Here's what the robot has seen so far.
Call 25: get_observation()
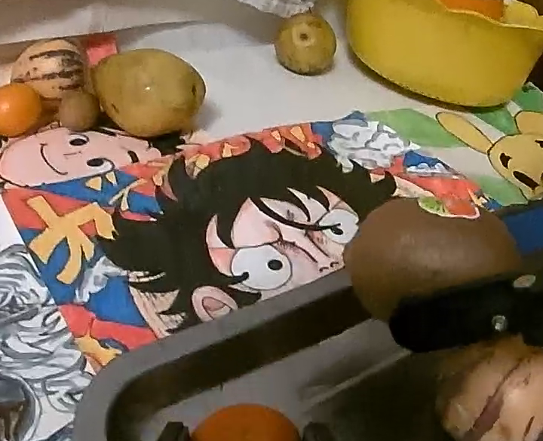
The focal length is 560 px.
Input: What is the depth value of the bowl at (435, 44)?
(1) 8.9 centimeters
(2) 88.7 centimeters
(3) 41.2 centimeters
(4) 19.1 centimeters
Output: 3
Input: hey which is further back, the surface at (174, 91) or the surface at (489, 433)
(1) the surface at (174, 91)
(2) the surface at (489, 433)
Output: 1
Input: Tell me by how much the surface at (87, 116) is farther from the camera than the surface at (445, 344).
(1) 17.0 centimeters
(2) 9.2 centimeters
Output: 1
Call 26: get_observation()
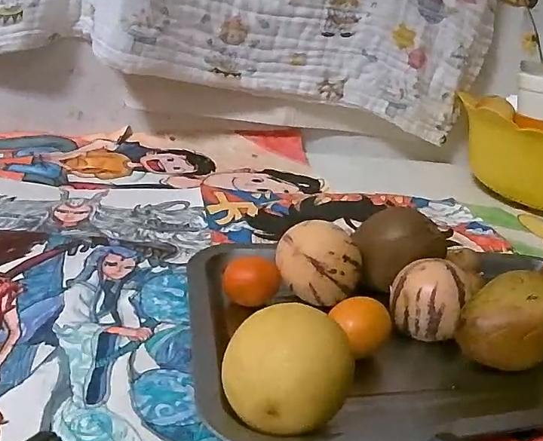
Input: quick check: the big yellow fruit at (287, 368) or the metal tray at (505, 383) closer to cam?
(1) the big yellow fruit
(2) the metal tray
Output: 1
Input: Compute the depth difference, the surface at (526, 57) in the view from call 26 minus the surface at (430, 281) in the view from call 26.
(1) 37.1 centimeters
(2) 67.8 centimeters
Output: 1
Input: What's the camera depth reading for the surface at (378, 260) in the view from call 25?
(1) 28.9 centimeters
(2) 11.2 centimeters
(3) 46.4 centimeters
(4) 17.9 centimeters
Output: 4
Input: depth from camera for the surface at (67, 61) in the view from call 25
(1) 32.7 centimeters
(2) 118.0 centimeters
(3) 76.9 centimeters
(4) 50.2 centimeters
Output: 1
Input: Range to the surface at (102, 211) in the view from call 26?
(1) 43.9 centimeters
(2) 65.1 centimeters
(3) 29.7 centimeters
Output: 1
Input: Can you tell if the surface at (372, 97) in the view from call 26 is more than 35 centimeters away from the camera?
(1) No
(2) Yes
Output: 2
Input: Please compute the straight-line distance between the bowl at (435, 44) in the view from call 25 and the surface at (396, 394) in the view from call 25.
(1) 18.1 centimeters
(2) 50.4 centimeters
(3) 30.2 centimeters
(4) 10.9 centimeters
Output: 3
